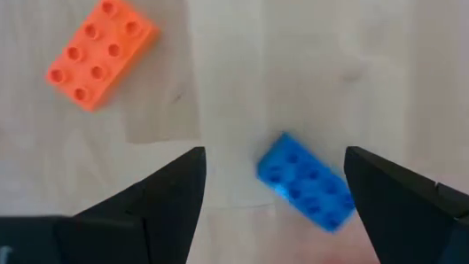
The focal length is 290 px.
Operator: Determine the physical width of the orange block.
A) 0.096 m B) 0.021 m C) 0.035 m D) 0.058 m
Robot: C
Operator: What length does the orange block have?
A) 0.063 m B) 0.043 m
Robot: A
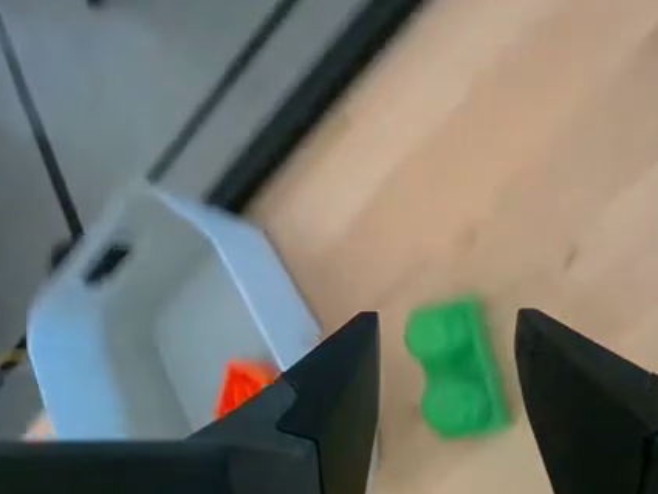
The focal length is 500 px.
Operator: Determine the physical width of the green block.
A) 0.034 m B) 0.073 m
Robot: A
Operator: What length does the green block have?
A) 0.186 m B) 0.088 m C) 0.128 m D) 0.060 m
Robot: D
